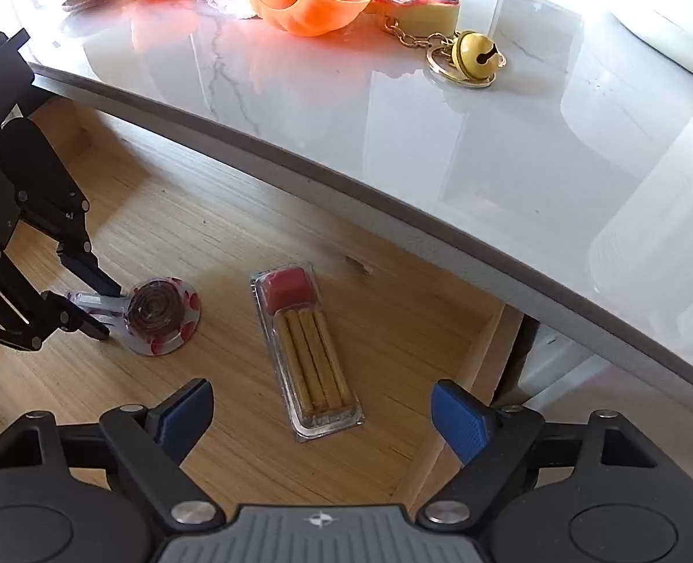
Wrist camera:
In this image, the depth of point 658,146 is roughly 14.2cm.
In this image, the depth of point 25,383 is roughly 24.7cm.
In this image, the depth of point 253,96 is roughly 15.0cm.
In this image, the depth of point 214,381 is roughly 26.3cm.
